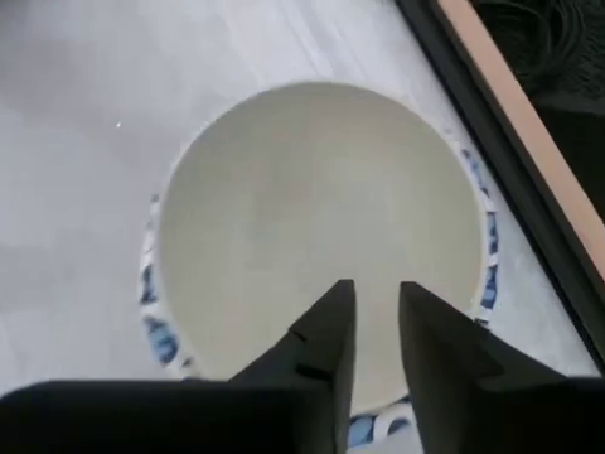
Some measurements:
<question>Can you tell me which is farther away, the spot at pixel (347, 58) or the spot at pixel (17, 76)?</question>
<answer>spot at pixel (17, 76)</answer>
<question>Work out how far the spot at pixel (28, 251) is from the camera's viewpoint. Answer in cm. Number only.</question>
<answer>31.5</answer>
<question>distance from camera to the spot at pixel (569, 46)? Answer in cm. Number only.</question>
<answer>50.2</answer>
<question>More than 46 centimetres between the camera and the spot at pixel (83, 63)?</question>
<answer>no</answer>
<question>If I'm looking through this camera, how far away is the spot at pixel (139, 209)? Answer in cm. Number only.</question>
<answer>30.3</answer>
